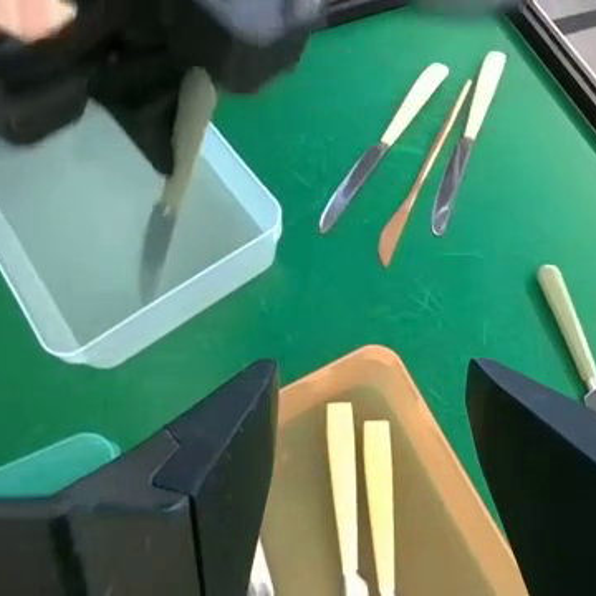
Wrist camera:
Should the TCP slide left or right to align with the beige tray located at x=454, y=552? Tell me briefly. To grasp the beige tray located at x=454, y=552, the jaws have to slide right.
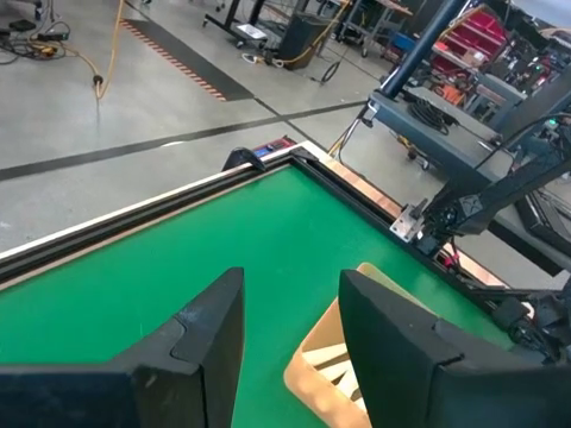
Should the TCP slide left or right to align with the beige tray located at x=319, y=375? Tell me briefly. To grasp the beige tray located at x=319, y=375, the jaws have to slide right.
